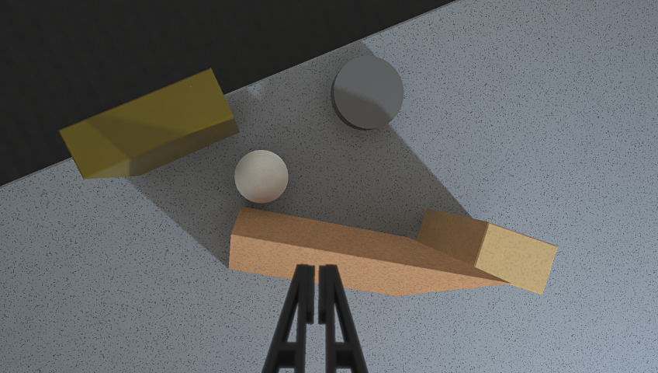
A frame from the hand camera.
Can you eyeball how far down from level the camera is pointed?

80°

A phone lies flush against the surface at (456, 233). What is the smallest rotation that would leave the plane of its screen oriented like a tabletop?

90°

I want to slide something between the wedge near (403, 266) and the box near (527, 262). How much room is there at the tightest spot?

0.7 centimeters

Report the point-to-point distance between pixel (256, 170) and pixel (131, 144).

9.5 centimeters

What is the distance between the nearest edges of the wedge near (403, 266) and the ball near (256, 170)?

0.6 centimeters

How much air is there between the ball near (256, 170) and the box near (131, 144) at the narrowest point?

1.8 centimeters

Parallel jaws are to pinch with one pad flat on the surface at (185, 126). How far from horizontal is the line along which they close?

90°

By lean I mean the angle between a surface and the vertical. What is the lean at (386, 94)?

90°

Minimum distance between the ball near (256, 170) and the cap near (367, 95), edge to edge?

5.9 centimeters

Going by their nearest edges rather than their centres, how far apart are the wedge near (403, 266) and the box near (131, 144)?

5.3 centimeters

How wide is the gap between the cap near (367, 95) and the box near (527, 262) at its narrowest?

8.0 centimeters

